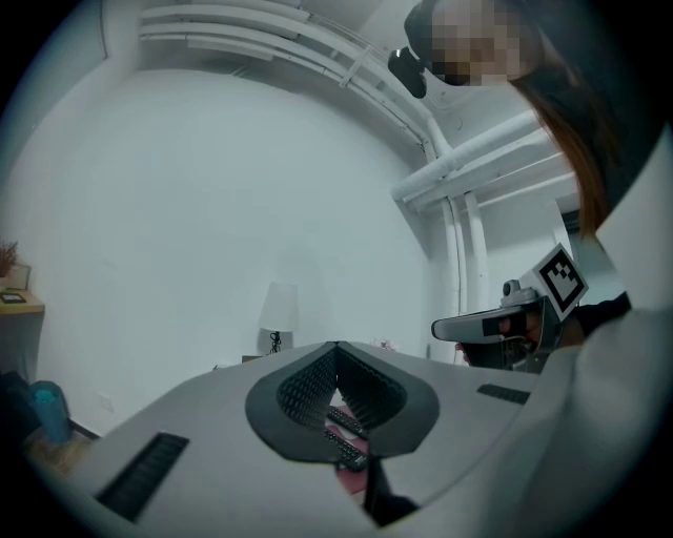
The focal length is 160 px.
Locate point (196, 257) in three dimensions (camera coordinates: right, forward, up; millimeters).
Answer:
(-586, 535, 43)

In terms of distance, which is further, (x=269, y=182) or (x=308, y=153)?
(x=308, y=153)

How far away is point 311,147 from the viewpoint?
2.937 feet

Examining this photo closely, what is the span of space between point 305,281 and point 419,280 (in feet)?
3.22

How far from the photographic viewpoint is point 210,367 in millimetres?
496

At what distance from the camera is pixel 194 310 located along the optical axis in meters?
0.50

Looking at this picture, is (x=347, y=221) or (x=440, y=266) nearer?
(x=347, y=221)

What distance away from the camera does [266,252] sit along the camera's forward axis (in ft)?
2.27

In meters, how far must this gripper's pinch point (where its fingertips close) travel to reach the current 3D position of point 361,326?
0.85

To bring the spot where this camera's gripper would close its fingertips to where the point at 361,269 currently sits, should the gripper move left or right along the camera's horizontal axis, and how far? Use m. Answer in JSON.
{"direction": "right", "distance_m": 0.141}

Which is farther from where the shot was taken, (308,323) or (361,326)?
(361,326)

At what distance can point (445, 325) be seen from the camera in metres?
0.15

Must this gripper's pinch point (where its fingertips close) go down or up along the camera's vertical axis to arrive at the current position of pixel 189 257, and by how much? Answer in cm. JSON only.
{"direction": "up", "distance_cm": 9.6}

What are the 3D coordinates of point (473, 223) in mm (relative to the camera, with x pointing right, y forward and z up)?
(973, 898, 320)

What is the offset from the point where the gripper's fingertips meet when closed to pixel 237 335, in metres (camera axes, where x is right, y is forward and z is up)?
(-0.429, 0.468, -0.234)

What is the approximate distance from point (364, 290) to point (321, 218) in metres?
0.49

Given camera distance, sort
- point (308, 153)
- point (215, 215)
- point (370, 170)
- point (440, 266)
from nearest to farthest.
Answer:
point (215, 215) → point (308, 153) → point (370, 170) → point (440, 266)

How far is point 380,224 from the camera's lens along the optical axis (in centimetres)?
109.9

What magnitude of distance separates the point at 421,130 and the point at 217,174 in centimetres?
178.4

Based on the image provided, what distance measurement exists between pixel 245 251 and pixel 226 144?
0.63 m

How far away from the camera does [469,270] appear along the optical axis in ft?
2.98

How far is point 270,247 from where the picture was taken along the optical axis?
70.5cm

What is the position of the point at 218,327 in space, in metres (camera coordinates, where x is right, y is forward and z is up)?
(-0.489, 0.545, -0.246)

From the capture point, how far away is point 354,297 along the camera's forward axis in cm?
90.0

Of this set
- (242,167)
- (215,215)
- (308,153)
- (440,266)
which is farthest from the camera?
(440,266)

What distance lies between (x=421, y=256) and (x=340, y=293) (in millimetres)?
902

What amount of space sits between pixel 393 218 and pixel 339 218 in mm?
527
